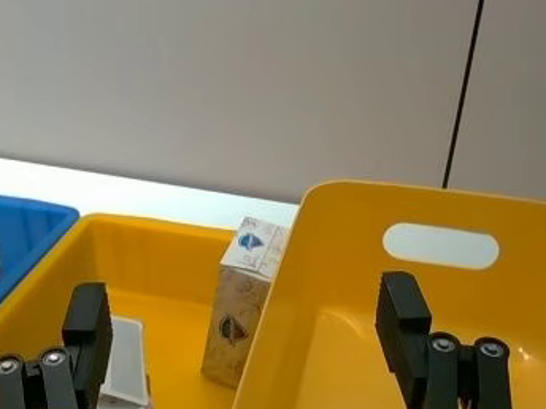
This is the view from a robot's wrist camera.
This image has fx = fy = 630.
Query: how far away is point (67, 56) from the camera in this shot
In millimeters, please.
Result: 631
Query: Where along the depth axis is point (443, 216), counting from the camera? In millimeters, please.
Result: 452
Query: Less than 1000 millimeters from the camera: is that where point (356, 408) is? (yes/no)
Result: Yes.
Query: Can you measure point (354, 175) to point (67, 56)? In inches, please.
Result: 13
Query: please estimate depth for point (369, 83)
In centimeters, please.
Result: 59
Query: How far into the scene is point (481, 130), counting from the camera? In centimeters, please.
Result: 59
